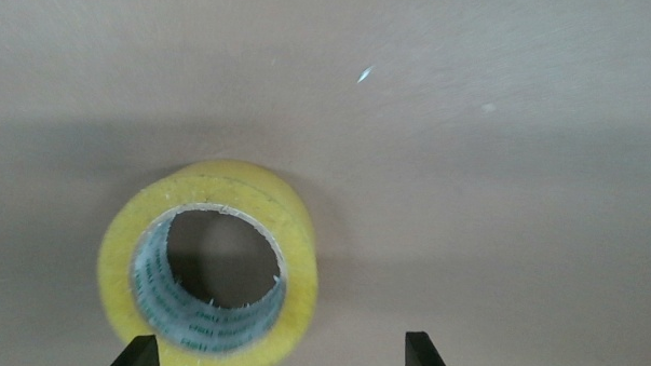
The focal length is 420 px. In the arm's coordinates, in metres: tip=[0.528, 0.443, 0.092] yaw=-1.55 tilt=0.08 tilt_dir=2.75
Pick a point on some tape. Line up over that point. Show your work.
Tape: at (295, 251)
Going straight down, the gripper lands at: (287, 310)
Gap right in the image ≈ 0.005 m
Gap up in the image ≈ 0.029 m
Image right, in the arm's axes = (cos(yaw), sin(yaw)) = (cos(-1.55), sin(-1.55)) = (0.021, -1.000)
Image up, in the arm's axes = (-sin(yaw), cos(yaw)) = (1.000, 0.021)
Move = gap right · image right + gap up · image up = 0.005 · (0.021, -1.000) + 0.029 · (1.000, 0.021) = (0.029, -0.004) m
Goal = tip + move = (0.528, 0.443) + (0.029, -0.004) = (0.557, 0.439) m
Length of the move = √(0.029² + (-0.004)²) = 0.029 m
Lined up already (within 0.02 m)? 0.029 ≥ 0.02, so no
